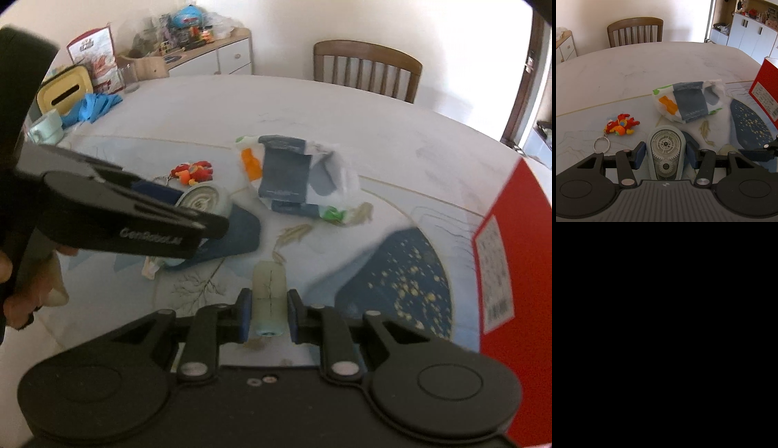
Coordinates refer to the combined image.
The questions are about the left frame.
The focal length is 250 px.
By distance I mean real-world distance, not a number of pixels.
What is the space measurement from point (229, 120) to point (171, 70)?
0.473 meters

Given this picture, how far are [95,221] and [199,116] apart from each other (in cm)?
36.3

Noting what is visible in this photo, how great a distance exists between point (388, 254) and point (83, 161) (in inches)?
10.04

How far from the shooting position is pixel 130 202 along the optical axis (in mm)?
104

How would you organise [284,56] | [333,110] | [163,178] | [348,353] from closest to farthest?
[348,353], [163,178], [333,110], [284,56]

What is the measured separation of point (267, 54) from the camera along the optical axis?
101.1cm

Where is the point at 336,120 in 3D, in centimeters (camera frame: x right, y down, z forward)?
(10.2, -17.6, 35.6)

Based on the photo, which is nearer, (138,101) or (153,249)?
(153,249)

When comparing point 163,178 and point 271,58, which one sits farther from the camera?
point 271,58

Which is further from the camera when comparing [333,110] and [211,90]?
[211,90]

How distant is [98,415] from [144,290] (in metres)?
0.175

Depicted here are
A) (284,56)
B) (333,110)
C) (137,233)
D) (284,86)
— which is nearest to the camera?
(137,233)

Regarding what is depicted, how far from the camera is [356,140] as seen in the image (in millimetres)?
319

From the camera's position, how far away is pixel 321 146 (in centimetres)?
19.5

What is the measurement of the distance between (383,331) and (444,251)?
0.597 ft

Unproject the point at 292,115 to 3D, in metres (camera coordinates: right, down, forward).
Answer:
(0.035, -0.186, 0.367)

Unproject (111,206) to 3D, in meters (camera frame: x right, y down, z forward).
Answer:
(-0.065, -0.012, 0.090)

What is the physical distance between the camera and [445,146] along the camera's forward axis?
0.316m

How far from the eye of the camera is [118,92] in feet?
1.906

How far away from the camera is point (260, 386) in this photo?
51mm

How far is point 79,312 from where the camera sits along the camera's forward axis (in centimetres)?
17.8

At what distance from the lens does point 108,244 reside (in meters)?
0.092

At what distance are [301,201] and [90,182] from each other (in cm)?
15.9
